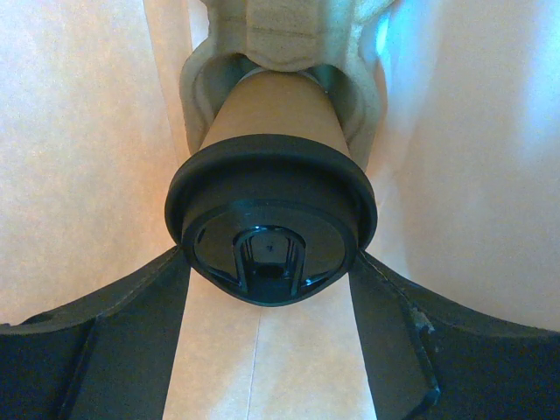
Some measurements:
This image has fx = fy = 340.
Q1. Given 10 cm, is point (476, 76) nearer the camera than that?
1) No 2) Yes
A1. 1) No

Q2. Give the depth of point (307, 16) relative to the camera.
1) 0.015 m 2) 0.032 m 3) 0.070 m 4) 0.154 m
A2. 4) 0.154 m

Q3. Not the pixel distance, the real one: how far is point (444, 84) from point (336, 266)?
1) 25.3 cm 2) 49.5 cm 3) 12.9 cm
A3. 3) 12.9 cm

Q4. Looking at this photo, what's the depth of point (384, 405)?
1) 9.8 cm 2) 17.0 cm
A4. 1) 9.8 cm

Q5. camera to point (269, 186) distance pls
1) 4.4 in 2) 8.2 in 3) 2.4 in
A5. 1) 4.4 in

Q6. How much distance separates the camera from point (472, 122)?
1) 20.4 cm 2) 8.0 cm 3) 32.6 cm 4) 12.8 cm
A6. 1) 20.4 cm

